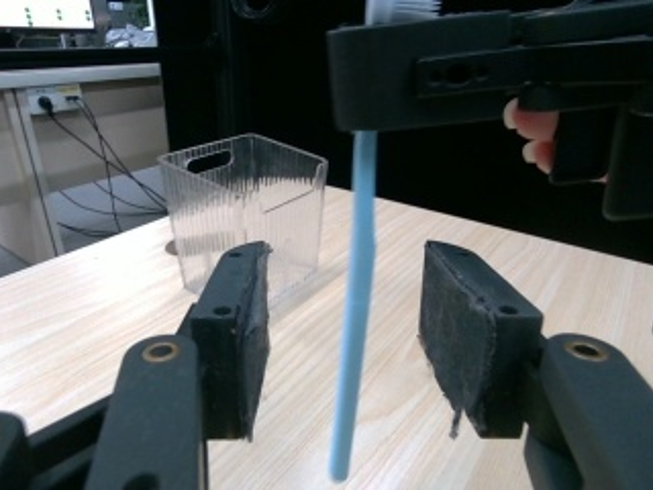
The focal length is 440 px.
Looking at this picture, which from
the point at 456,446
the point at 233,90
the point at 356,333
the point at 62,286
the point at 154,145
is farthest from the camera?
the point at 154,145

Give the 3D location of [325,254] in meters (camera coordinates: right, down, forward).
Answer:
(-0.002, 0.009, 0.439)

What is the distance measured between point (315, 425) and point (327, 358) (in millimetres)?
58

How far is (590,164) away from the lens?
135 mm

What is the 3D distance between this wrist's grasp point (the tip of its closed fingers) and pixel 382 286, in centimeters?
28.2

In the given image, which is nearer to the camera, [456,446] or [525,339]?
[525,339]

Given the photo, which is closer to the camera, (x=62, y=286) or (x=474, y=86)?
(x=474, y=86)

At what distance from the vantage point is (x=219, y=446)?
23.9 cm

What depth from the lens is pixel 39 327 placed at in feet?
1.06

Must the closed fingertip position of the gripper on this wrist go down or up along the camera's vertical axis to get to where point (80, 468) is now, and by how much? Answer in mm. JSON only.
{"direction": "down", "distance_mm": 24}

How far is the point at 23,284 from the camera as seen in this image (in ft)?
1.23

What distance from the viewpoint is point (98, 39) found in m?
1.63

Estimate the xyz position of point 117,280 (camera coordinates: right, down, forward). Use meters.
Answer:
(-0.187, 0.032, 0.386)

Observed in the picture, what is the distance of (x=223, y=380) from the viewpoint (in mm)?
71

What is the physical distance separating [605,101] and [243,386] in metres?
0.09

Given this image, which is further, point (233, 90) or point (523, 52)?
point (233, 90)

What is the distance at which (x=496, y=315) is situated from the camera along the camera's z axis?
0.07m

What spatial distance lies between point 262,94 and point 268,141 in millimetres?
954

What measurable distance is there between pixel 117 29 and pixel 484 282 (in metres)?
2.03

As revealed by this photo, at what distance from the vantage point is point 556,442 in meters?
0.07

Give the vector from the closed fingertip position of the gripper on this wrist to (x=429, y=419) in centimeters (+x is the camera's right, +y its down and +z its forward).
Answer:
(5.5, 9.7, 15.0)

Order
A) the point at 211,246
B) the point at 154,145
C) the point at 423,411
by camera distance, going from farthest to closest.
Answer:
1. the point at 154,145
2. the point at 211,246
3. the point at 423,411

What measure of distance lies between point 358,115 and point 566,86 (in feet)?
0.14

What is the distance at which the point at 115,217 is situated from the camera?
6.314ft

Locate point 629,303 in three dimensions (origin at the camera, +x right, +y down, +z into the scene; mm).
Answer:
(256, 49, 382)

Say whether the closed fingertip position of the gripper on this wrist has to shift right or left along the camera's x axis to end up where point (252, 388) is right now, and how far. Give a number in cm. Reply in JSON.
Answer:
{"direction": "left", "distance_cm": 1.9}

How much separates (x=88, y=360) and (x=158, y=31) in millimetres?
1151
